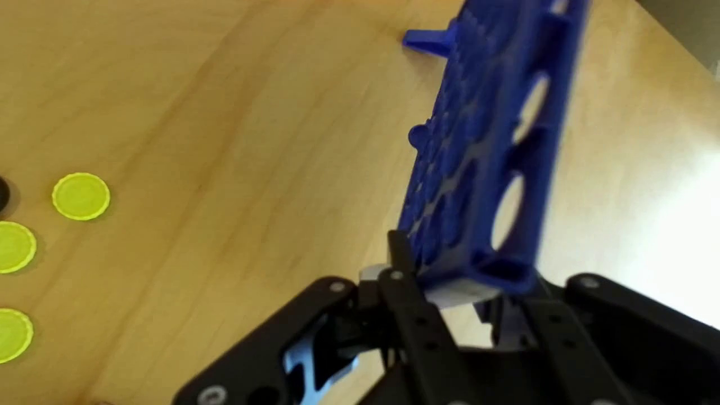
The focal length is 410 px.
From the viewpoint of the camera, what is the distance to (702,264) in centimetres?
50.6

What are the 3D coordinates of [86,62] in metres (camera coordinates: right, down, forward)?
(-0.191, -0.099, 0.285)

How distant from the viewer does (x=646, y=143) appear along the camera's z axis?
50.4cm

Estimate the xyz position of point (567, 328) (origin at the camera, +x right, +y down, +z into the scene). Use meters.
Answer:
(0.047, 0.028, 0.095)

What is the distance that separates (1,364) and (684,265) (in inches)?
25.44

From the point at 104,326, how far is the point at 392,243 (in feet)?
0.707

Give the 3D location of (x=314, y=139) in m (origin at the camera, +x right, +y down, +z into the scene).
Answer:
(-0.040, -0.054, 0.337)

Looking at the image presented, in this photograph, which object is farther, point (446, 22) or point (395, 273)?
point (446, 22)

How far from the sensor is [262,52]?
33.3cm

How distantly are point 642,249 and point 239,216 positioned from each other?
447 mm

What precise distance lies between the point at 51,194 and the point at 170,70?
0.116 meters

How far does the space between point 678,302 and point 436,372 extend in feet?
1.775

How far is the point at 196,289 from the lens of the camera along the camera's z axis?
0.285 m

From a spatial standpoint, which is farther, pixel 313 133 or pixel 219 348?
pixel 313 133

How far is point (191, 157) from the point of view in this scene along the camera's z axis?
0.299m

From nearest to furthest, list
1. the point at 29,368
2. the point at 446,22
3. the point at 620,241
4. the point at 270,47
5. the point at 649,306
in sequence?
the point at 649,306
the point at 29,368
the point at 270,47
the point at 446,22
the point at 620,241

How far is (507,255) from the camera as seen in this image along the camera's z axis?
0.298ft

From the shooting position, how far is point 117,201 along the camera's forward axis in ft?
0.909

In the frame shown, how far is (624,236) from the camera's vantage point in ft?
1.539

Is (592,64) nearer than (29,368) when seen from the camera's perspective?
No

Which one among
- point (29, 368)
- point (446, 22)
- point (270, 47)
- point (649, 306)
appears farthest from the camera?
point (446, 22)

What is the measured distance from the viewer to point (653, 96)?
0.521 m

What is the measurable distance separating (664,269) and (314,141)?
0.436 m
